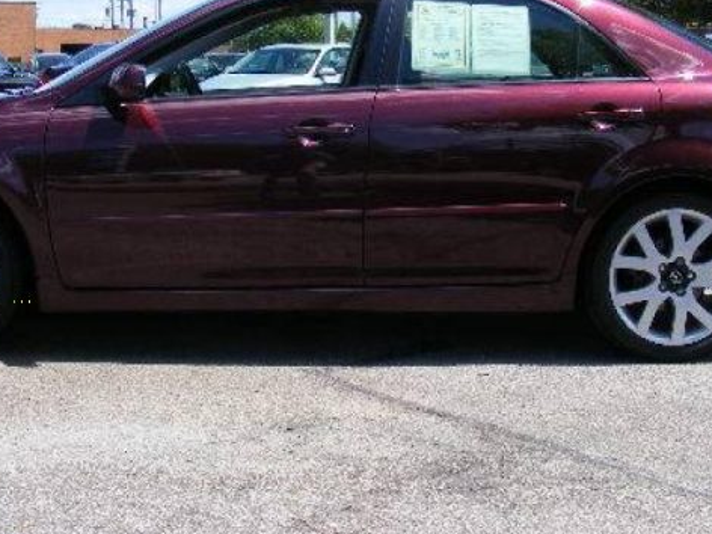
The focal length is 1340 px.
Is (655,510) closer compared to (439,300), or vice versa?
(655,510)

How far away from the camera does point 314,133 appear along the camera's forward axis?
17.9 ft

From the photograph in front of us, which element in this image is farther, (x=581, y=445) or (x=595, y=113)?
(x=595, y=113)

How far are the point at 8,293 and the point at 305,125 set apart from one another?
1.43 meters

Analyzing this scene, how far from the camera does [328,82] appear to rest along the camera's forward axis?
5629 mm

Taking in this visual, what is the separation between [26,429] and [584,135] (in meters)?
2.52

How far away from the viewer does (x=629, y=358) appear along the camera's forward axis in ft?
18.8

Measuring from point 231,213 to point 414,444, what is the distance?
1414 mm

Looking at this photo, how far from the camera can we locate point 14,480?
4.14 meters

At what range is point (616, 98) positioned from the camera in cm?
555

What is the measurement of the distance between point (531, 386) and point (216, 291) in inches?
53.0

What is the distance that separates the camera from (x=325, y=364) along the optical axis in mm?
5639

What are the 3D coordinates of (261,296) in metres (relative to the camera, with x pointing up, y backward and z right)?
(-0.12, -5.56, -0.39)

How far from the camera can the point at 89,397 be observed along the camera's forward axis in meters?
5.08

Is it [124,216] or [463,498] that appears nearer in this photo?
[463,498]

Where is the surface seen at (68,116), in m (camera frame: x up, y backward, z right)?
(0.63, -5.52, -1.20)

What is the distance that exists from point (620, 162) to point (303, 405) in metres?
1.67

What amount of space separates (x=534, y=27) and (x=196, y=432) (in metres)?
2.31

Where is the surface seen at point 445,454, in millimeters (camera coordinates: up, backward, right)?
(-622, -4463, 297)

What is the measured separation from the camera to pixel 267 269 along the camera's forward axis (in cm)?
553

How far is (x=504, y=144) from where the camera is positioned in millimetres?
5496
